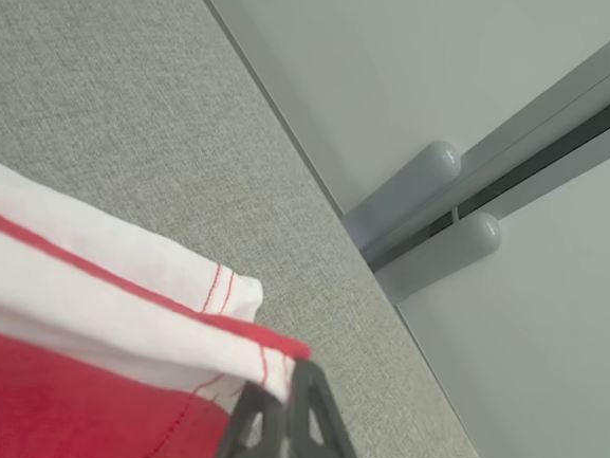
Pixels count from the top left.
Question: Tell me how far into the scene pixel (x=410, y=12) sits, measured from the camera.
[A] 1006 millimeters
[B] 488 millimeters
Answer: B

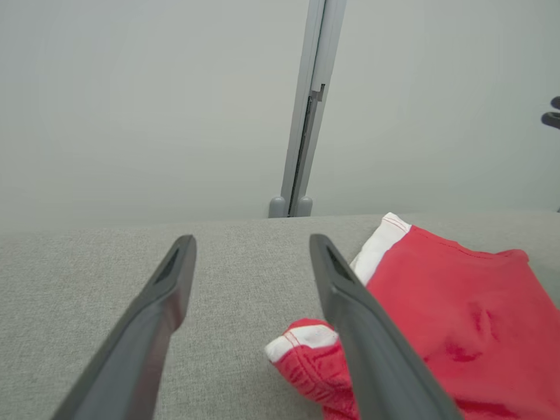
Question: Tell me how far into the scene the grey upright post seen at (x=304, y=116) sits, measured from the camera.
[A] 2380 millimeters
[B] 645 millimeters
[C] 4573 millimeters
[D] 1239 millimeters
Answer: B

